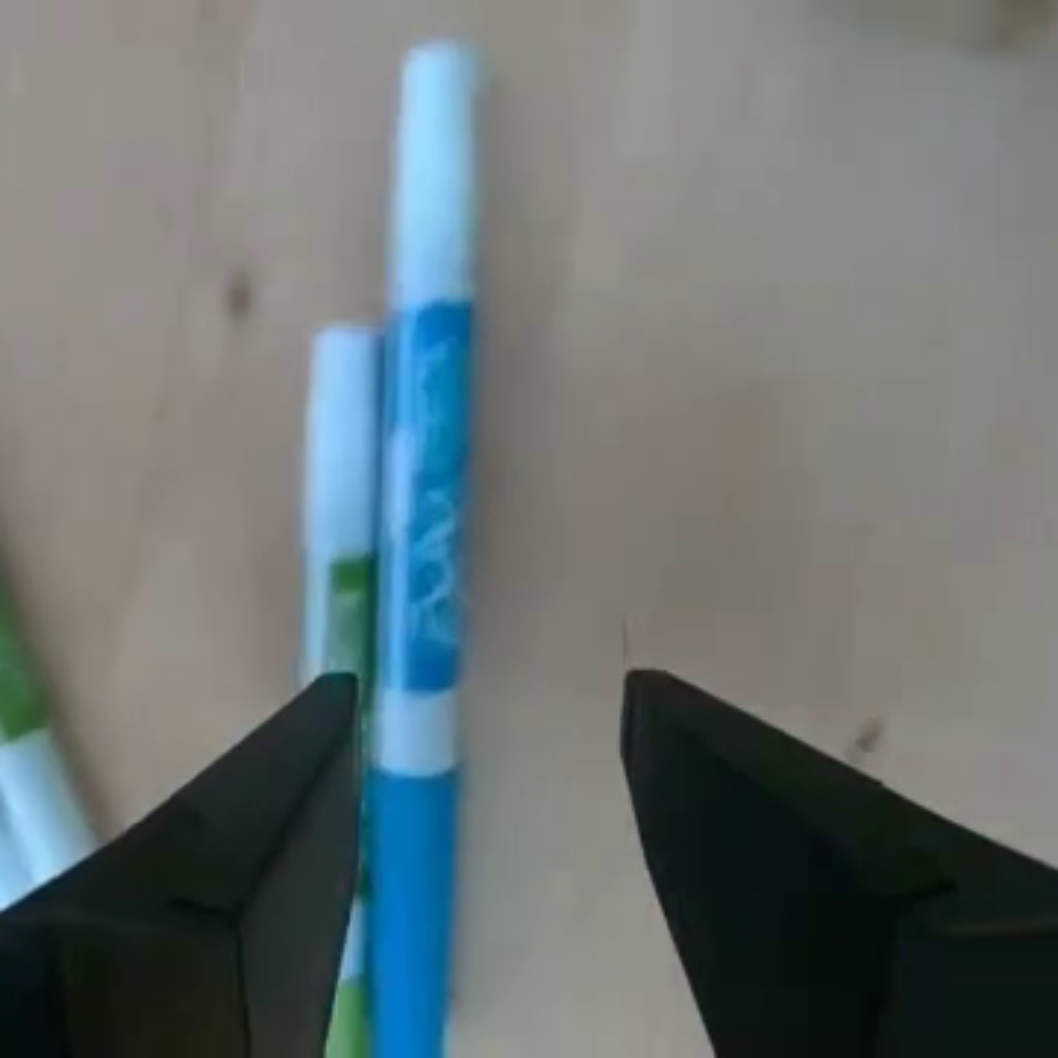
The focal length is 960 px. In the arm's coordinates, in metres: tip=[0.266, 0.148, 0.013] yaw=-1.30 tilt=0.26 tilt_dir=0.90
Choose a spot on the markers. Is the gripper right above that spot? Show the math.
Markers: pixel (415, 530)
Going straight down, the gripper lands at: (488, 673)
Error right in the picture ≈ -0.008 m
Error up in the picture ≈ 0.019 m
Picture right, in the arm's axes = (cos(yaw), sin(yaw)) = (cos(-1.30), sin(-1.30)) = (0.267, -0.964)
Picture up, in the arm's axes = (-sin(yaw), cos(yaw)) = (0.964, 0.267)
Move = error right × picture right + error up × picture up = -0.008 × (0.267, -0.964) + 0.019 × (0.964, 0.267) = (0.016, 0.013) m
Goal = tip + move = (0.266, 0.148) + (0.016, 0.013) = (0.282, 0.161) m
Distance to move = √(0.016² + 0.013²) = 0.021 m
Lined up (within 0.02 m)? 0.021 ≥ 0.02, so no
